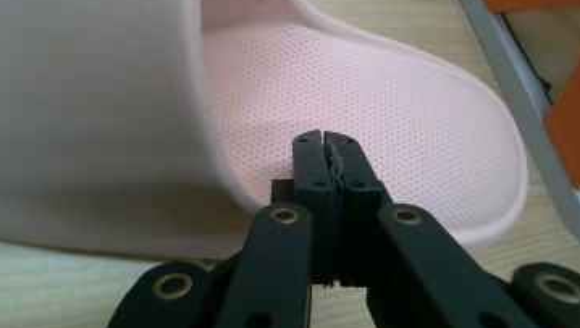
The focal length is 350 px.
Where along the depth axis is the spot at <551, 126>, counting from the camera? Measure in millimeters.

Estimated at 177 mm.

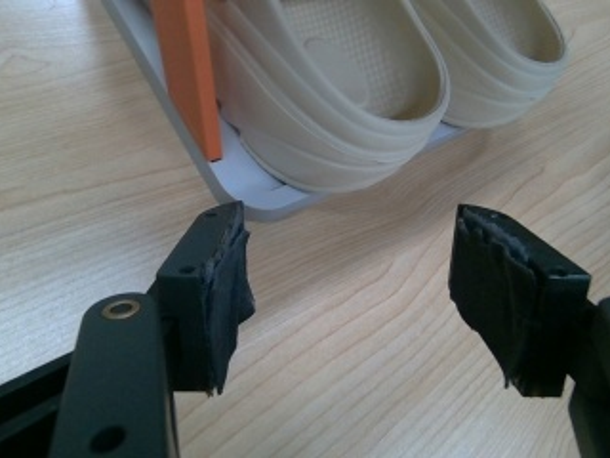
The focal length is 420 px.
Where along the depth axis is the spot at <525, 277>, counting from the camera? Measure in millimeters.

Estimated at 75 mm.

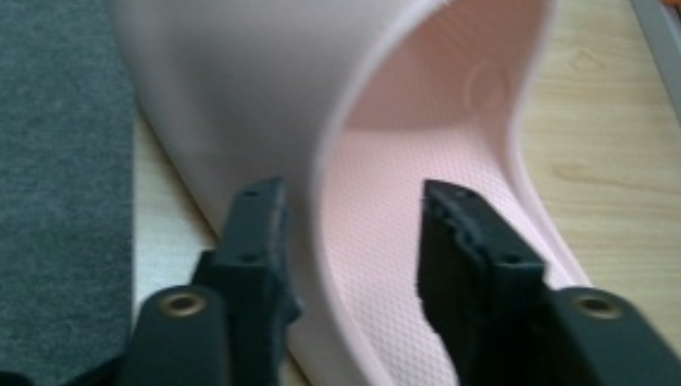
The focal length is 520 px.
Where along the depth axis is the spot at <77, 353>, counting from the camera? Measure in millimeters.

Estimated at 699 mm.

